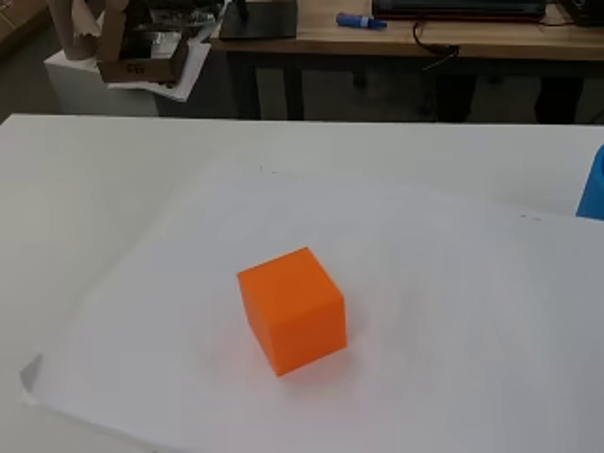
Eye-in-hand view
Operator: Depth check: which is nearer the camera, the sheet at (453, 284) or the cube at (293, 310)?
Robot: The cube sits closer.
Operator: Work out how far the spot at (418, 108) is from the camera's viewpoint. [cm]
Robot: 252.0 cm from the camera.
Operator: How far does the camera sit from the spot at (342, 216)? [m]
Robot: Maybe 0.369 m.
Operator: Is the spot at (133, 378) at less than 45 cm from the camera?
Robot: Yes
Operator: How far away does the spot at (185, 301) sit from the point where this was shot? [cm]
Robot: Maybe 32.8 cm.
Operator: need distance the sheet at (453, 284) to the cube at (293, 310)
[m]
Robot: 0.104 m
